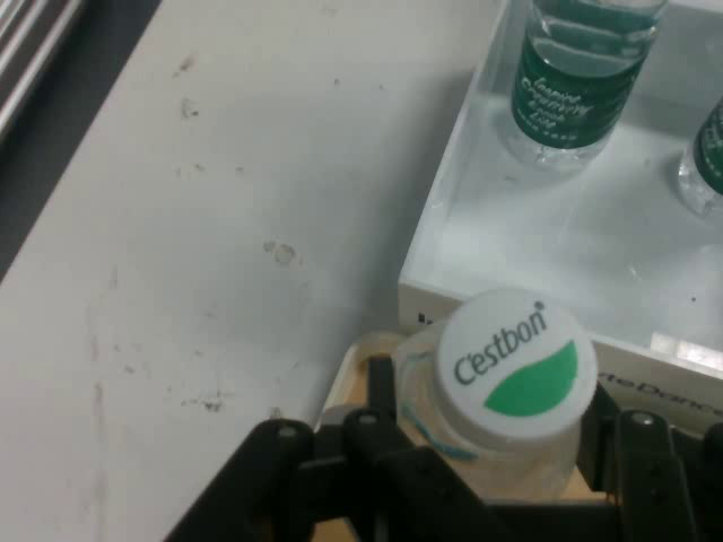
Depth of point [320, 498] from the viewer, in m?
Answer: 0.128
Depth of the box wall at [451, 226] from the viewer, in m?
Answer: 0.407
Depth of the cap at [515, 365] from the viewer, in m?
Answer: 0.145
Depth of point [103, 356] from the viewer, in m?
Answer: 0.395
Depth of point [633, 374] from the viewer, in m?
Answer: 0.315
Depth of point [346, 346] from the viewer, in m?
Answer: 0.385
